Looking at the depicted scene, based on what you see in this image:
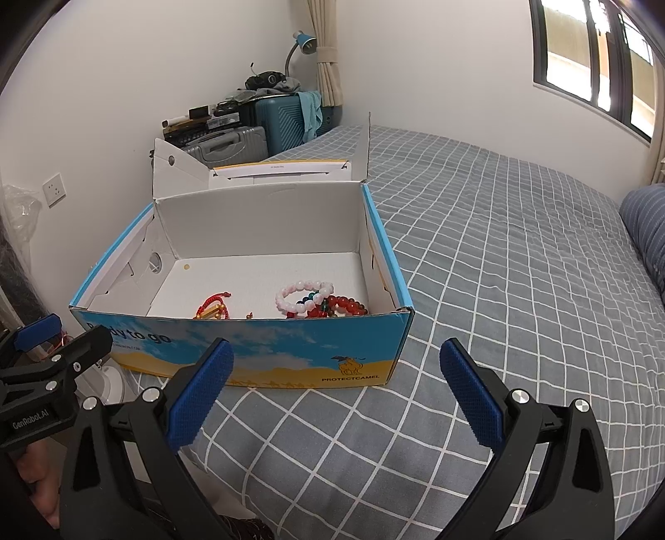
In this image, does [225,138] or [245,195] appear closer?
[245,195]

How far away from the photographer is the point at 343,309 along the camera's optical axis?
12.29 inches

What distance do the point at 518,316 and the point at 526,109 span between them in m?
1.058

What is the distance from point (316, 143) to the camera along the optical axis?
1.047 metres

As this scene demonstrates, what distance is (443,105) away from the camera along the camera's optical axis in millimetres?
945

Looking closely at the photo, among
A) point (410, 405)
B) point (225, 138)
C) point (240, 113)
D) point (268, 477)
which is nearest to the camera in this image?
point (268, 477)

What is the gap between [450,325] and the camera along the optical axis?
290 millimetres

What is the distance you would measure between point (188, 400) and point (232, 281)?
1.028 ft

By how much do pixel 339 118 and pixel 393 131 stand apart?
357 mm

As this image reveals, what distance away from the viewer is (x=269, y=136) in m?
0.965

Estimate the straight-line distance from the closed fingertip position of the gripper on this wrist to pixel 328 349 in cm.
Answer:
6.5

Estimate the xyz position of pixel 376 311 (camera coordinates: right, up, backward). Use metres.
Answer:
(0.040, -0.045, -0.274)

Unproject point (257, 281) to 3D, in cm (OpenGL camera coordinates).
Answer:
(-11.9, -1.6, -35.7)

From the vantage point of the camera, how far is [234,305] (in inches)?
12.55

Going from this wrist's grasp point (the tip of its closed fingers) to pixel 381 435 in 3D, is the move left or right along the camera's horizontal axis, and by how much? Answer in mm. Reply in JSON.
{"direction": "right", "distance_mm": 37}

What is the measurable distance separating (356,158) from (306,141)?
77.9 cm

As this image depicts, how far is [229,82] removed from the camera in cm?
87.4

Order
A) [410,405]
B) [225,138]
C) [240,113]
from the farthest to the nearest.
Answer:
[240,113] → [225,138] → [410,405]

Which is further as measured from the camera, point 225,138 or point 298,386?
point 225,138

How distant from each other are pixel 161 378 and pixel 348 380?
224mm

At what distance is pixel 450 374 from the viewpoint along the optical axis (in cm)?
9.7

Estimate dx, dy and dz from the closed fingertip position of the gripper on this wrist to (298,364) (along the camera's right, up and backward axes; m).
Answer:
(-0.036, -0.042, -0.073)

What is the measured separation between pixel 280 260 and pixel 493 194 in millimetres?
666

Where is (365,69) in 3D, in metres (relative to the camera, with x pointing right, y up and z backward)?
(0.130, 1.024, -1.010)

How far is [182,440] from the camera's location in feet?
0.177

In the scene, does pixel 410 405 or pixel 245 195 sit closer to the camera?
pixel 410 405

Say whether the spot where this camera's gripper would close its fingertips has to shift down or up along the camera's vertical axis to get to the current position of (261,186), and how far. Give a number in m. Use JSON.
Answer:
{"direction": "up", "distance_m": 0.153}
